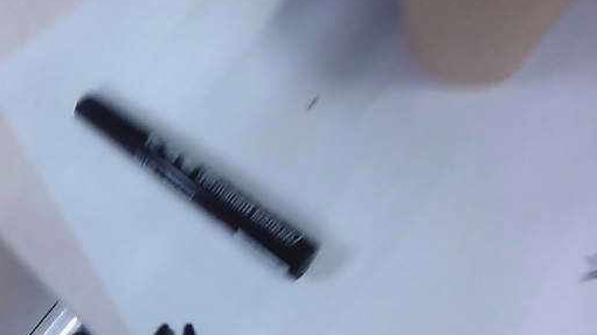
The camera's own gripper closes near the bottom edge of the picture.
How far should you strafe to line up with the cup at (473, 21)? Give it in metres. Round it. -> Right: 0.09 metres
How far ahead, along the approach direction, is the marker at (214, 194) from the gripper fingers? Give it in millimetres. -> About 122 millimetres
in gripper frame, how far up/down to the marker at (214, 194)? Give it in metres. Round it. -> Down: 0.07 metres
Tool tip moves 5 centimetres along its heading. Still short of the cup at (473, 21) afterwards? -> Yes
